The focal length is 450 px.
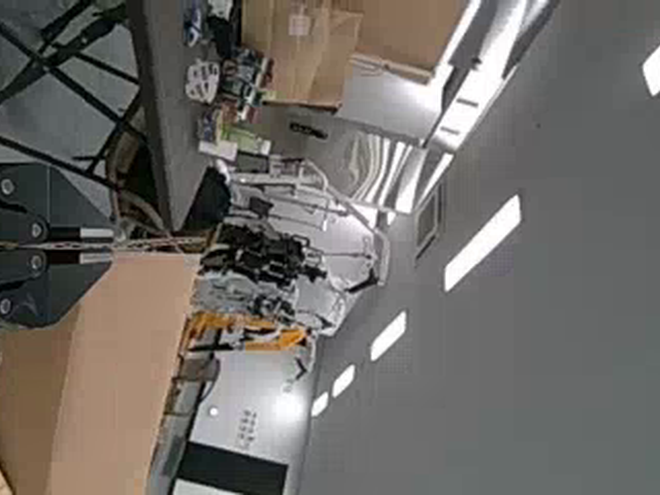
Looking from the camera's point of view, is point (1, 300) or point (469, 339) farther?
point (469, 339)

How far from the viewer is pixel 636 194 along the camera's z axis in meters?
2.368

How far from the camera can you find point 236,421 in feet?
21.773

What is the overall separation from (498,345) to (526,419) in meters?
0.631

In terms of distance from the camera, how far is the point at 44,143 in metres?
1.535

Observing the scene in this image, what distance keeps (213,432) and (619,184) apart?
596.8cm

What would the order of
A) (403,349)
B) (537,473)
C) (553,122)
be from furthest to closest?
1. (403,349)
2. (553,122)
3. (537,473)

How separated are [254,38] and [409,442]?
12.668 ft

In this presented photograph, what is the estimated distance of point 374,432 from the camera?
5.095 metres

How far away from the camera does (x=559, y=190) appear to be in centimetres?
304.9

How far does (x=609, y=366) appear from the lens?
86.60 inches

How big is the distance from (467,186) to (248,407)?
4.583 m

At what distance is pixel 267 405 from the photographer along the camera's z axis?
22.858 feet

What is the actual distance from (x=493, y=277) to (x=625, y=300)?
1.352m

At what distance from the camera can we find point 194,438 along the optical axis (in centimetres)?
632.9

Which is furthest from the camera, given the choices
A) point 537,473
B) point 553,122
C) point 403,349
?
point 403,349

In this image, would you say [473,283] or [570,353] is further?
[473,283]

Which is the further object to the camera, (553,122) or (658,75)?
(553,122)

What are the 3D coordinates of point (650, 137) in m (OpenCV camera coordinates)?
(1.626, -0.564, 2.402)

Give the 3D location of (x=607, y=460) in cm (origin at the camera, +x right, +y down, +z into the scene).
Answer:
(120.0, 93.2, 204.3)

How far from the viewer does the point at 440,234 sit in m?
5.001

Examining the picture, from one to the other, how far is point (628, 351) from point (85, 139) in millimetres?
2578

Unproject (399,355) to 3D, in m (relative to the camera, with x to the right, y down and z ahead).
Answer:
(0.759, 1.214, 5.082)
